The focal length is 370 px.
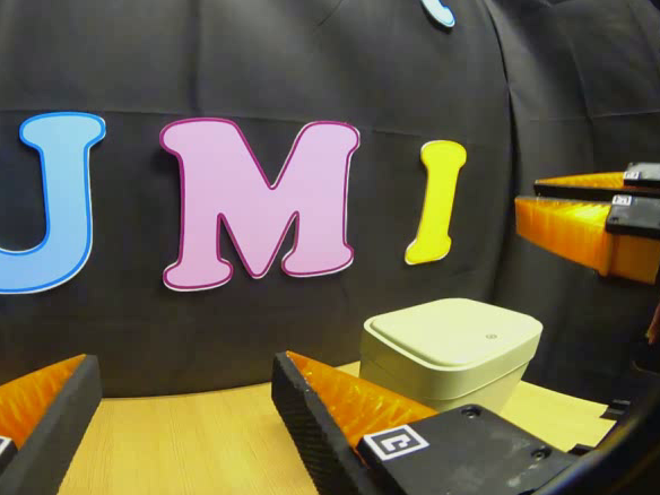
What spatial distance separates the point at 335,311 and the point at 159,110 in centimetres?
53.0

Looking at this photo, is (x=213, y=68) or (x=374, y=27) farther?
(x=374, y=27)

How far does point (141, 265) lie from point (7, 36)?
0.475 metres

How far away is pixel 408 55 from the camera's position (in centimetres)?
74.0

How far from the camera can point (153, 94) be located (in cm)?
44.5

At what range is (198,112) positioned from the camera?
0.490m

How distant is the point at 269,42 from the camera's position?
53.9 centimetres

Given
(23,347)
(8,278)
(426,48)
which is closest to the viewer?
(8,278)

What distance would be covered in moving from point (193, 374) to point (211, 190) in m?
0.397

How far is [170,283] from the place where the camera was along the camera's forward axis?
519 mm

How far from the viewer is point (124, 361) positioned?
20.97 inches

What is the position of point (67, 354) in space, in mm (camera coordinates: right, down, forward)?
(-411, 227, 469)

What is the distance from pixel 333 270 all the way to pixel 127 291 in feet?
1.226

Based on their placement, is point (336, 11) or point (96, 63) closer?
point (96, 63)

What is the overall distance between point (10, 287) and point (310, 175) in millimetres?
534

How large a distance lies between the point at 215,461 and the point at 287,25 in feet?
2.847

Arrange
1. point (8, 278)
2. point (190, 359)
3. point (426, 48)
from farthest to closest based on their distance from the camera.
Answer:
point (426, 48), point (190, 359), point (8, 278)

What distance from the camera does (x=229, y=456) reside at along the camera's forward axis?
1.648 ft

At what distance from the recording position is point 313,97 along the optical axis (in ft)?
1.995

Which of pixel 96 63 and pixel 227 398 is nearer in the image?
pixel 96 63

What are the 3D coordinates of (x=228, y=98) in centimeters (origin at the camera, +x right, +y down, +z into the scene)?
(-14.8, -26.8, 51.5)

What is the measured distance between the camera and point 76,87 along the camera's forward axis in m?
0.373

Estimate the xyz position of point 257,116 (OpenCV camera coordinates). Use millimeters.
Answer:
(-109, -241, 548)
